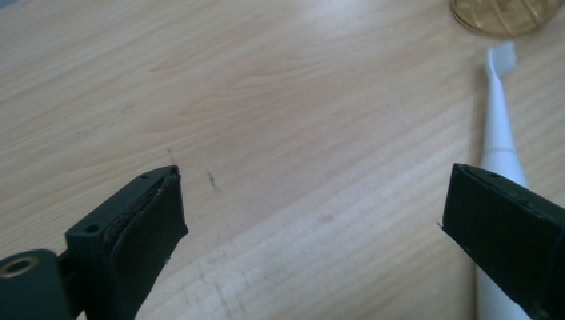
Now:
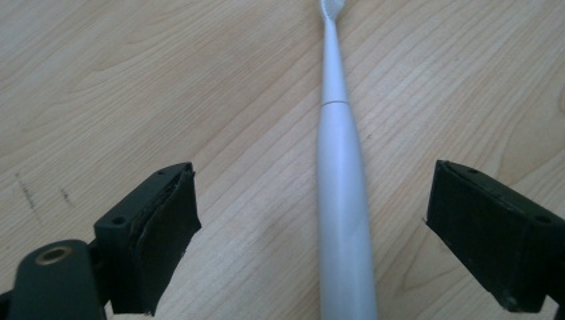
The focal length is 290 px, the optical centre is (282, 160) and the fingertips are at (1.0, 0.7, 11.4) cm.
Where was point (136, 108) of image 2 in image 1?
[290, 115]
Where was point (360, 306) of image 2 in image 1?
out of view
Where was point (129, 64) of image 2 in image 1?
[287, 76]
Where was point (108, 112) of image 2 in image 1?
[262, 113]
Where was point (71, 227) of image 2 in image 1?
[214, 209]
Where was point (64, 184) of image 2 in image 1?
[211, 168]
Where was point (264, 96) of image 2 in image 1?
[417, 130]
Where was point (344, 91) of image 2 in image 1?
[512, 141]
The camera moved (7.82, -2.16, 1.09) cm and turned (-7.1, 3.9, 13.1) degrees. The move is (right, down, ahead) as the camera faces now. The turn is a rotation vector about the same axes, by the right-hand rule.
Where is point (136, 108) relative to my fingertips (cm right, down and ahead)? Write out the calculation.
Match in image 1: (290, 115)
Lens distortion: small
With the camera's turn undone = (290, 115) rotated by (7.1, -3.9, -13.1) degrees = (255, 79)
Shift in x = 255 - 136 = 119 px
Pixels from centre = 255 - 282 = -27 px
Depth = (focal length · move right - pixels from centre · move ahead) / shift = (290 · 7.82 - (-27) · 1.09) / 119 = (2267.8 - (-29.43)) / 119 = 2297.23 / 119 = 19.3 cm
Right of the camera = (x - centre x) · depth / focal length = (136 - 282) · 19.3 / 290 = -9.7 cm
Down from the camera = (y - centre y) · depth / focal length = (108 - 160) · 19.3 / 290 = -3.5 cm
From the fingertips = (right, down, depth) - fingertips = (-9.7, -3.5, 19.3) - (1.0, 0.7, 11.4) = (-10.7, -4.2, 7.9) cm
Between the fingers? no
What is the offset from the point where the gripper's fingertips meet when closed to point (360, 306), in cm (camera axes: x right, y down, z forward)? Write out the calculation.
Match in image 1: out of view, so can't triangulate
Depth by eye ≈ 12.7 cm
Right of the camera = (x - centre x) · depth / focal length = (360 - 282) · 12.7 / 290 = 3.4 cm
Down from the camera = (y - centre y) · depth / focal length = (306 - 160) · 12.7 / 290 = 6.4 cm
From the fingertips = (right, down, depth) - fingertips = (3.4, 6.4, 12.7) - (1.0, 0.7, 11.4) = (2.4, 5.7, 1.3) cm
Between the fingers? no
